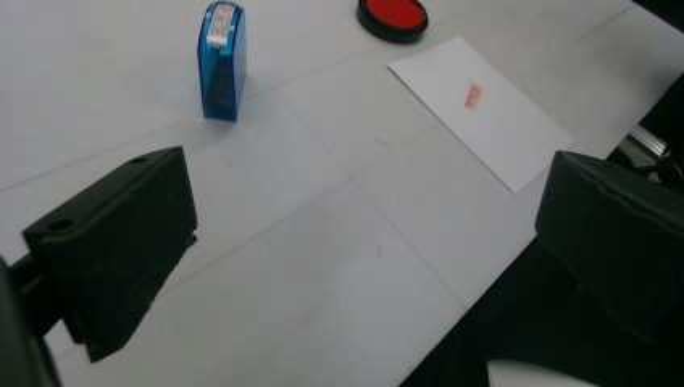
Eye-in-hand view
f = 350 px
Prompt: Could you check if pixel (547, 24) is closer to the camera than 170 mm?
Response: no

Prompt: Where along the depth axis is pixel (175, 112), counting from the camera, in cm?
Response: 22.5 cm

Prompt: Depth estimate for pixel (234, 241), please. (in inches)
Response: 7.6 in

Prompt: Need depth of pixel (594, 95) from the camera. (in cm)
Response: 35.3 cm

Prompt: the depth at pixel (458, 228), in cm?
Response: 23.2 cm

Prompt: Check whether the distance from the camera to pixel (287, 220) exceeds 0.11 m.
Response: yes

